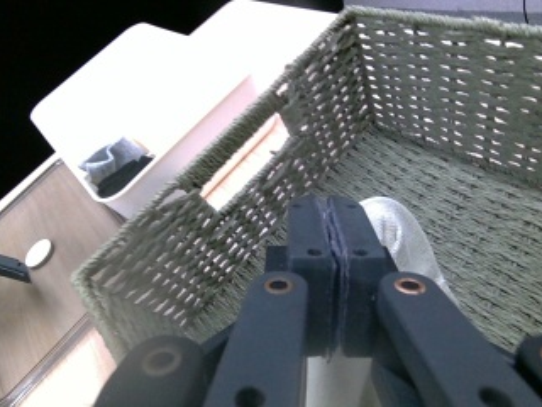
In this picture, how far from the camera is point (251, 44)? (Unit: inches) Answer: About 20.7 inches from the camera.
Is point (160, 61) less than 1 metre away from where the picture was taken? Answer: yes
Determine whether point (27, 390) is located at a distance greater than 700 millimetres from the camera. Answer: no
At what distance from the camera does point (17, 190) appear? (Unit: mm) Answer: Roughly 554 millimetres from the viewpoint.
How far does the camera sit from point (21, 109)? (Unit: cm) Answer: I'd estimate 108.6 centimetres.
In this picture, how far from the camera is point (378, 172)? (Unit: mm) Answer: I'd say 310 millimetres.
